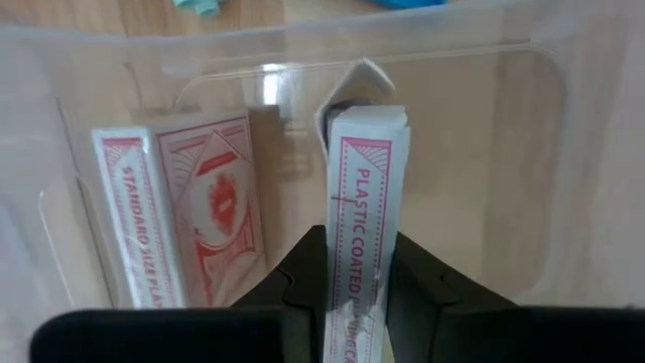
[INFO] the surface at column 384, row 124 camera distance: 7.4 centimeters.
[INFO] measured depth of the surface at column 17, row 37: 15.5 centimeters.
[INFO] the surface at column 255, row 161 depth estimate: 15.8 centimeters.
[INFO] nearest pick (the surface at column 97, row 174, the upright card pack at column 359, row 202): The upright card pack at column 359, row 202.
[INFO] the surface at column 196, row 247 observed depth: 10.6 centimeters.
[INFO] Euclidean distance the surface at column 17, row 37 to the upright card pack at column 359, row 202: 18.7 centimeters.
